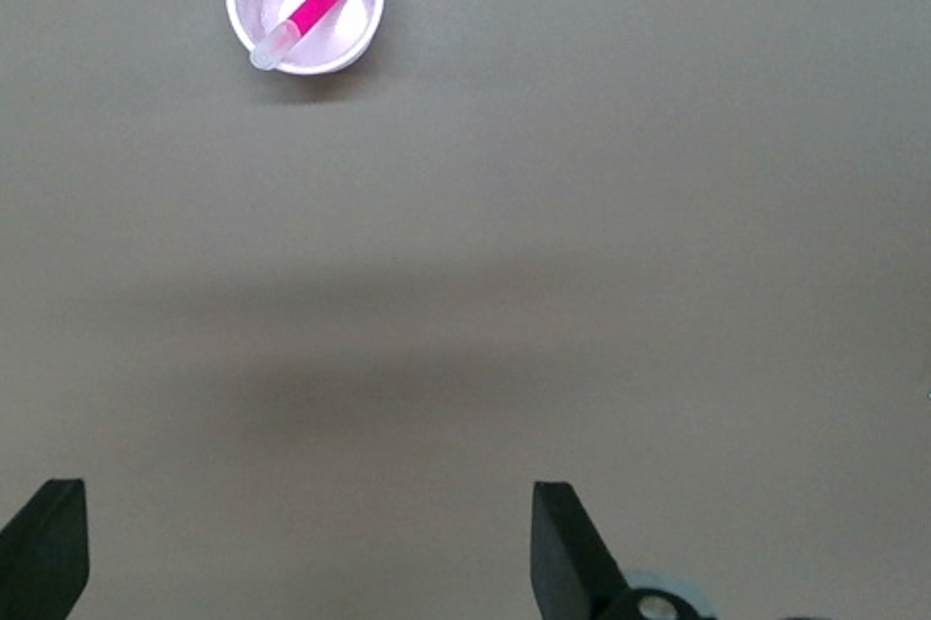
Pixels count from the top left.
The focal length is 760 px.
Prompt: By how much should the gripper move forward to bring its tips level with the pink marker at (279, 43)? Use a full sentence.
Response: The axial distance from the jaws to the pink marker at (279, 43) is 27 cm.

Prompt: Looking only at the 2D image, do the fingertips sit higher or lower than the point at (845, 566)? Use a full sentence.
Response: In the 2D image, the fingertips appear higher than the point at (845, 566).

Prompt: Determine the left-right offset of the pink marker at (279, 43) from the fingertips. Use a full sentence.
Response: The lateral shift required before the jaws line up with the pink marker at (279, 43) is 4 cm left.

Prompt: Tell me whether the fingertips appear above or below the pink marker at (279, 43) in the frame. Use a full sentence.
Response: In the frame, the fingertips are below the pink marker at (279, 43).

